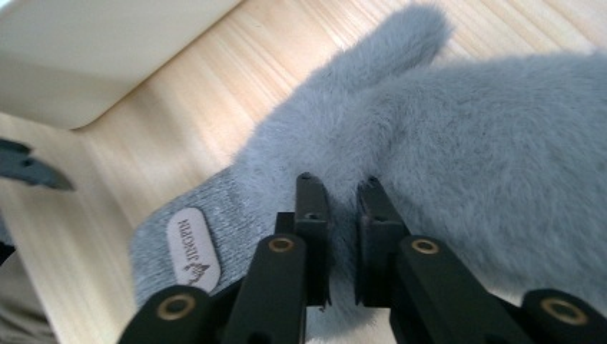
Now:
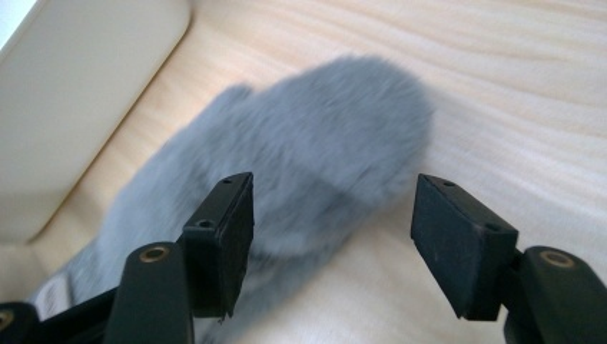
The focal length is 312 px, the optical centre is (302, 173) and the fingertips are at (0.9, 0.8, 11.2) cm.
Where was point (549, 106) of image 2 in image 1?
out of view
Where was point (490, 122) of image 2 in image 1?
out of view
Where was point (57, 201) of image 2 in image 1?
[121, 93]
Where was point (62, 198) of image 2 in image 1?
[126, 91]
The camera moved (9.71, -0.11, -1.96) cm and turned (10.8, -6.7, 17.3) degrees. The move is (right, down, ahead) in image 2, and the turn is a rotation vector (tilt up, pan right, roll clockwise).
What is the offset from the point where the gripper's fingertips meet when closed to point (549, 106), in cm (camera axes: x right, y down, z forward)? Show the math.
Same point in image 1: out of view, so can't triangulate
Depth ≈ 15.1 cm
Right of the camera ≈ 12.1 cm
Down from the camera ≈ -3.3 cm
Offset = (right, down, depth) - fingertips = (12.1, -3.3, 15.1) - (0.9, 0.8, 11.2) = (11.2, -4.1, 3.9) cm
Is that point where the fingertips would close? no
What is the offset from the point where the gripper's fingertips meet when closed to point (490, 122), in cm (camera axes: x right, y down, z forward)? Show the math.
Same point in image 1: out of view, so can't triangulate
Depth ≈ 15.9 cm
Right of the camera = (x - centre x) * depth / focal length = (490 - 302) * 15.9 / 312 = 9.6 cm
Down from the camera = (y - centre y) * depth / focal length = (122 - 173) * 15.9 / 312 = -2.6 cm
Offset = (right, down, depth) - fingertips = (9.6, -2.6, 15.9) - (0.9, 0.8, 11.2) = (8.7, -3.4, 4.7) cm
Is that point where the fingertips would close? no
